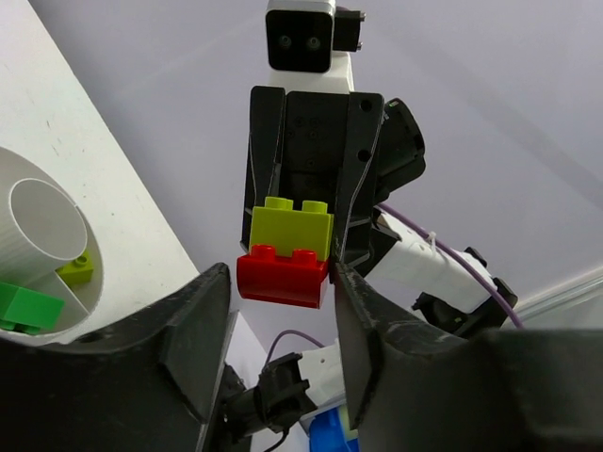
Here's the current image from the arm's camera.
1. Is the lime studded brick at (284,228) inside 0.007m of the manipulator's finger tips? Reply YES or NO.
NO.
